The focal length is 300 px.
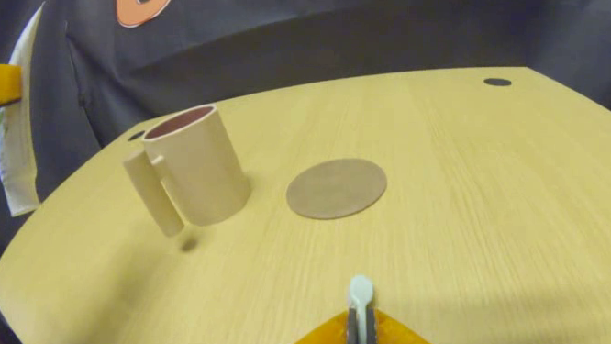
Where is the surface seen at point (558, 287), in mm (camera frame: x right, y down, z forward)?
(142, 77, 110)

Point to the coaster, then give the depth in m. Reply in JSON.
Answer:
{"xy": [337, 188], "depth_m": 0.265}

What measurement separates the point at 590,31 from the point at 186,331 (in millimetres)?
903

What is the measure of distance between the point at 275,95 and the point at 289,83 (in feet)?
0.223

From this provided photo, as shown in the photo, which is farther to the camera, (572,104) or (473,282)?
(572,104)

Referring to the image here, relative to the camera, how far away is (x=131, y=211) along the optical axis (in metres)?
0.337

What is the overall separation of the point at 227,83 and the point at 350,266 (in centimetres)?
67.6

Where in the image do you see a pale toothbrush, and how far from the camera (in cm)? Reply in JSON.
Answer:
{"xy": [361, 294], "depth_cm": 14.8}

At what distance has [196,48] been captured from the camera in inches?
26.52

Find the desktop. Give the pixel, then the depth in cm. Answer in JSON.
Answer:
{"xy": [557, 211], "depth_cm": 16.1}

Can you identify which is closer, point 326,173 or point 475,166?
point 475,166

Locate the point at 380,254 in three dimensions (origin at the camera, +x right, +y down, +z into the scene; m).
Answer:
(0.048, 0.062, 0.184)

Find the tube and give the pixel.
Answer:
(17, 151)

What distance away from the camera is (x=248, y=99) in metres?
0.685

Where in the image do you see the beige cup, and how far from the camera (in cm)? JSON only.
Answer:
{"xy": [199, 165], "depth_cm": 23.6}

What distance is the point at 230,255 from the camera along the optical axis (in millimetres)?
221

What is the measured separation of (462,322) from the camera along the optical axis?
120mm

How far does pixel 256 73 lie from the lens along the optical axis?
692mm

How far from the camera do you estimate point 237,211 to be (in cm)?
27.2

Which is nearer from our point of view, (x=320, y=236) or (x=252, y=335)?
(x=252, y=335)

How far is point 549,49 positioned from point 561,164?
0.505 meters

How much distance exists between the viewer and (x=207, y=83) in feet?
2.394
